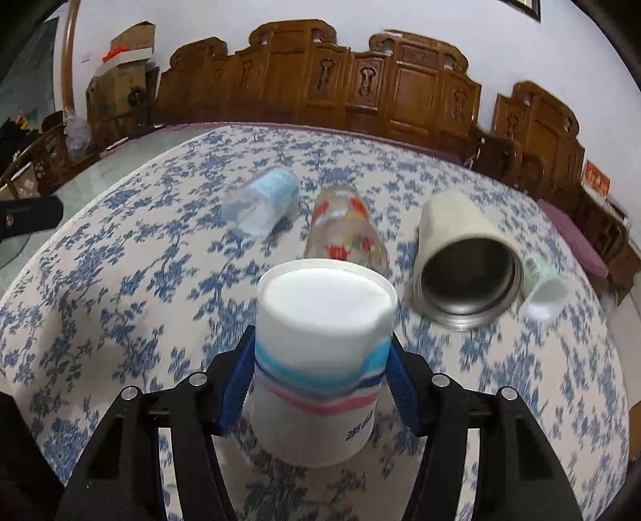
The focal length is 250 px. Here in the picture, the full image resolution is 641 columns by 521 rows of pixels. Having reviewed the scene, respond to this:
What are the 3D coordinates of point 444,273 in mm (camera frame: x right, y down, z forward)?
(108, 3, 194)

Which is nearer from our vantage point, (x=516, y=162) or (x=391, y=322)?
(x=391, y=322)

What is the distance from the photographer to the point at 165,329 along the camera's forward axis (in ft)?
0.542

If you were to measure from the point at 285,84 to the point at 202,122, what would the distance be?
2.000 feet

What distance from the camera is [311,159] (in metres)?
0.438

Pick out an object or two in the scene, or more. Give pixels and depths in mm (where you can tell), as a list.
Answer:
- white paper cup [320, 353]: 84 mm
- small pale green cup [545, 287]

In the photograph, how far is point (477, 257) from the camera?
0.183 metres

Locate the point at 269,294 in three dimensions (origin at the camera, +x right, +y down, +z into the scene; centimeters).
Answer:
(-2.0, 1.0, 9.7)

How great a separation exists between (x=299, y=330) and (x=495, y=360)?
0.190 meters

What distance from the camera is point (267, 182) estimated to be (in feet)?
0.758

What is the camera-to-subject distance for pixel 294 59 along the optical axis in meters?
0.982

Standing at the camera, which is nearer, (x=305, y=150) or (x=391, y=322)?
(x=391, y=322)

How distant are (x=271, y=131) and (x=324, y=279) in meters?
0.628

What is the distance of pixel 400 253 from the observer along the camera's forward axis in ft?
0.837

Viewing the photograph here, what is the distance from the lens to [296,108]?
1.128 meters

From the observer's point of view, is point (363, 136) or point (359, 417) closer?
point (359, 417)

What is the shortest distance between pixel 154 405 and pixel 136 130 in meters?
1.951

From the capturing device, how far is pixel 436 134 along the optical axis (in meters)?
1.009
